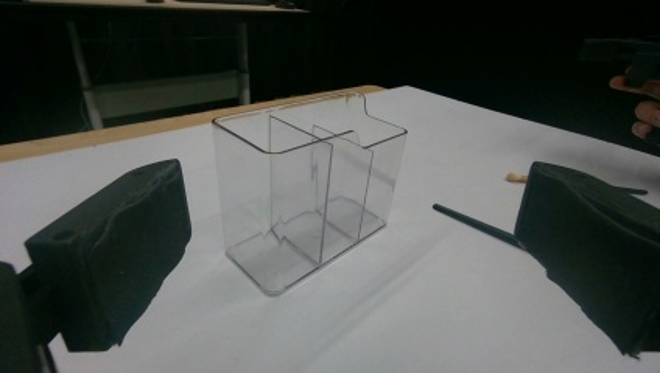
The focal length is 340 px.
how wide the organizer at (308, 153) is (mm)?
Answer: About 128 mm.
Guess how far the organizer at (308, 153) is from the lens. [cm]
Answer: About 17.8 cm.
